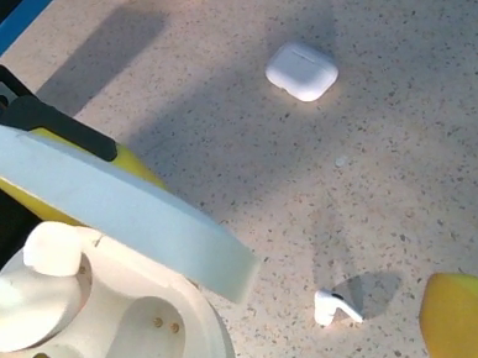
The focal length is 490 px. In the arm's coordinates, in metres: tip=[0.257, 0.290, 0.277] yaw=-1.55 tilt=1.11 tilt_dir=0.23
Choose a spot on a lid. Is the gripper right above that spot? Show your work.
Lid: pixel (104, 196)
Spot straight below the gripper: (194, 300)
Offset right in the image ≈ -0.007 m
Offset up in the image ≈ 0.013 m
Image right, in the arm's axes = (cos(yaw), sin(yaw)) = (cos(-1.55), sin(-1.55)) = (0.021, -1.000)
Image up, in the arm's axes = (-sin(yaw), cos(yaw)) = (1.000, 0.021)
Move = offset right · image right + offset up · image up = -0.007 · (0.021, -1.000) + 0.013 · (1.000, 0.021) = (0.013, 0.007) m
Target = tip + move = (0.257, 0.290) + (0.013, 0.007) = (0.270, 0.297) m
Length of the move = √(0.013² + 0.007²) = 0.015 m
Lined up (within 0.02 m)? 0.015 < 0.02, so yes
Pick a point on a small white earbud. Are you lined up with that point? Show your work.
Small white earbud: pixel (326, 301)
Spot straight below the gripper: (194, 300)
Offset right in the image ≈ -0.007 m (as if seen from straight overhead; perspective puts the point's pixel right of the landing spot)
Offset up in the image ≈ 0.059 m
Image right, in the arm's axes = (cos(yaw), sin(yaw)) = (cos(-1.55), sin(-1.55)) = (0.021, -1.000)
Image up, in the arm's axes = (-sin(yaw), cos(yaw)) = (1.000, 0.021)
Move = offset right · image right + offset up · image up = -0.007 · (0.021, -1.000) + 0.059 · (1.000, 0.021) = (0.059, 0.008) m
Target = tip + move = (0.257, 0.290) + (0.059, 0.008) = (0.316, 0.298) m
Length of the move = √(0.059² + 0.008²) = 0.060 m
Lined up (within 0.02 m)? 0.060 ≥ 0.02, so no
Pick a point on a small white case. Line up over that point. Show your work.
Small white case: pixel (299, 69)
Spot straight below the gripper: (194, 300)
Offset right in the image ≈ 0.002 m
Offset up in the image ≈ 0.247 m
Image right, in the arm's axes = (cos(yaw), sin(yaw)) = (cos(-1.55), sin(-1.55)) = (0.021, -1.000)
Image up, in the arm's axes = (-sin(yaw), cos(yaw)) = (1.000, 0.021)
Move = offset right · image right + offset up · image up = 0.002 · (0.021, -1.000) + 0.247 · (1.000, 0.021) = (0.247, 0.003) m
Target = tip + move = (0.257, 0.290) + (0.247, 0.003) = (0.504, 0.293) m
Length of the move = √(0.247² + 0.003²) = 0.247 m
Already lined up (within 0.02 m)? 0.247 ≥ 0.02, so no
